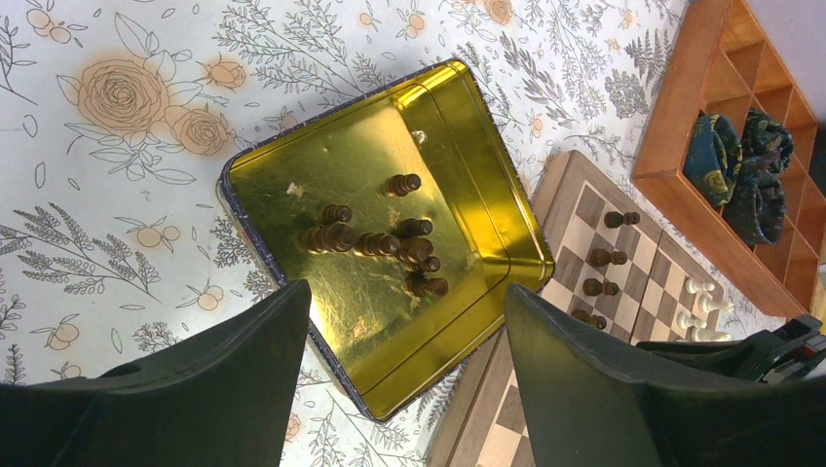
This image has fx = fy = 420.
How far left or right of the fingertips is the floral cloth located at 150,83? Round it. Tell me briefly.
Should be 15 cm to the left.
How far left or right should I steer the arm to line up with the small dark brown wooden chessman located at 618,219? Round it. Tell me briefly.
18 cm to the right, approximately.
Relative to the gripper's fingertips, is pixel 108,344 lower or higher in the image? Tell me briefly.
Pixel 108,344 is lower in the image.
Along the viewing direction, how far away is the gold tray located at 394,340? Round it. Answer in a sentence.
It's 29 cm away.
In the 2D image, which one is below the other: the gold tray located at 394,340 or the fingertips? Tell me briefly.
In the 2D image, the gold tray located at 394,340 is below the fingertips.
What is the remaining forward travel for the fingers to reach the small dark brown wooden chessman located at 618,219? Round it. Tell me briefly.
Close to 17 cm.
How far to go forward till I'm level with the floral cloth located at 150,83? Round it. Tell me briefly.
About 13 cm along the axis.
